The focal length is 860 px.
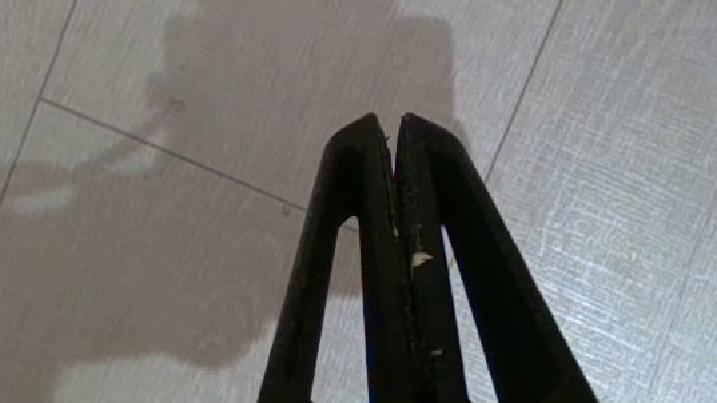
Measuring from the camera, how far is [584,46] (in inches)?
14.27

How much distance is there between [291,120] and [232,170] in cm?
3.4

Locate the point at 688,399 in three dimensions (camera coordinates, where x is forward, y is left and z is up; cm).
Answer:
(36.9, -13.8, -8.3)

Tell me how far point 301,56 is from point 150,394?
0.546 ft

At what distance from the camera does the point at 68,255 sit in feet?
1.28

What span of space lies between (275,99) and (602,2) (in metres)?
0.14

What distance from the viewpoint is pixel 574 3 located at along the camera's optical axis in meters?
0.36

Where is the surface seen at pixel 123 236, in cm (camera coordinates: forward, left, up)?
(38.7, 10.7, -1.6)

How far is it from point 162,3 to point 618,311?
0.783ft

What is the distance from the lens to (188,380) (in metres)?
0.39

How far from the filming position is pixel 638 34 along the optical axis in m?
0.36

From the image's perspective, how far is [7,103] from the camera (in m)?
0.39

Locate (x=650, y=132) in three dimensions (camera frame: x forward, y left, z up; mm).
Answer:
(362, -121, 29)

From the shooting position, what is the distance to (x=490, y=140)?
36.8cm

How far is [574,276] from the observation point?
1.210 feet

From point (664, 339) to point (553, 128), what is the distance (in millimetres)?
100

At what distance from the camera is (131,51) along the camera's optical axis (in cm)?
38.0

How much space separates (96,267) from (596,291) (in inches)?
8.67
